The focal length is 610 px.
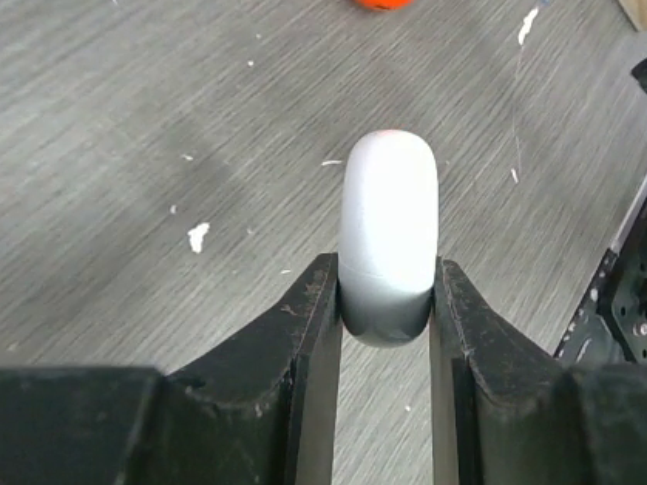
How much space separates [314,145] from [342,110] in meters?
0.022

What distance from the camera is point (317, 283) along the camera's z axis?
0.123 metres

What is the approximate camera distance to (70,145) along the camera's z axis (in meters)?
0.189

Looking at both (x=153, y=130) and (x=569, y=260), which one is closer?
(x=153, y=130)

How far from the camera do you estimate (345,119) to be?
25.1 cm

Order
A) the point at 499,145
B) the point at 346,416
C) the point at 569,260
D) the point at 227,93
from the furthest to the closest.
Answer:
the point at 569,260, the point at 499,145, the point at 346,416, the point at 227,93

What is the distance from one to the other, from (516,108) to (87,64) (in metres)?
0.223

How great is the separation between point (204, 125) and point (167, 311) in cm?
6.4

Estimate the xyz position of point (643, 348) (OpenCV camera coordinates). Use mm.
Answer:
(209, 70, 381)

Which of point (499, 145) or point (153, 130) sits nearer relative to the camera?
point (153, 130)

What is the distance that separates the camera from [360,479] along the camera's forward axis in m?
0.251

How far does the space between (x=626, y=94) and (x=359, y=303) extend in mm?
368

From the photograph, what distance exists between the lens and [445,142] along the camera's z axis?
0.942 ft

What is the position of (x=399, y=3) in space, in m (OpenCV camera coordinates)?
(0.032, -0.103, 0.253)

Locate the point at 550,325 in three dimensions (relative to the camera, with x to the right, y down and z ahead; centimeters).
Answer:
(12.8, 4.7, 33.4)

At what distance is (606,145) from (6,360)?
35.3cm

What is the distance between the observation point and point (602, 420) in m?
0.035

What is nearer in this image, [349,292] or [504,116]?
[349,292]

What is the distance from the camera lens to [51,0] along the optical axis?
18.6 centimetres

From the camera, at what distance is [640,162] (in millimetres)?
408

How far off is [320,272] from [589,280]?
0.284 m

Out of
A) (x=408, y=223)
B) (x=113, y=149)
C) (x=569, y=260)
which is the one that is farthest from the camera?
(x=569, y=260)

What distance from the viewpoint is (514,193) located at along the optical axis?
0.319 m
